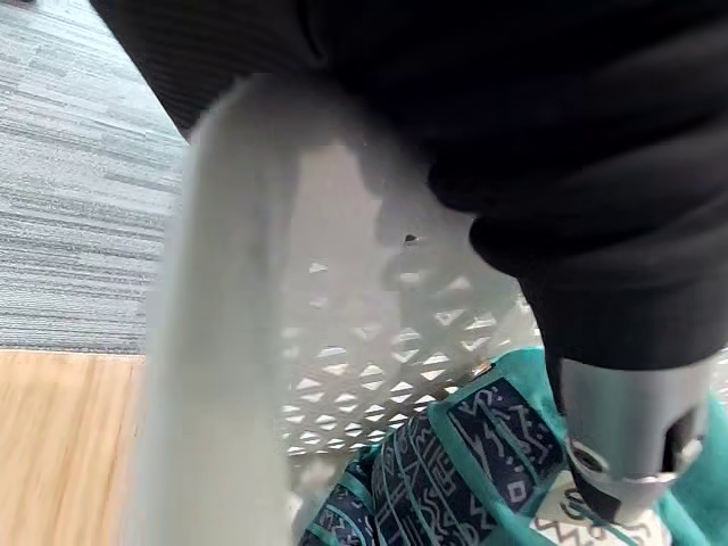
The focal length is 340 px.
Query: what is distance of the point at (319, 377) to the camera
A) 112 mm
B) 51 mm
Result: A
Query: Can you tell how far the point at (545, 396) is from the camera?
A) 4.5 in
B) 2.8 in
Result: A
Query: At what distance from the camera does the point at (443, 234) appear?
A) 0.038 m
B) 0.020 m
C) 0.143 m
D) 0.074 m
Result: D
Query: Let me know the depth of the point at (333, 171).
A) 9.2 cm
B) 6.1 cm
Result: B
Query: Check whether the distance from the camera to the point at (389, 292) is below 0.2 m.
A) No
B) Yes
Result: B
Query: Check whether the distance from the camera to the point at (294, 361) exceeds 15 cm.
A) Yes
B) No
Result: B
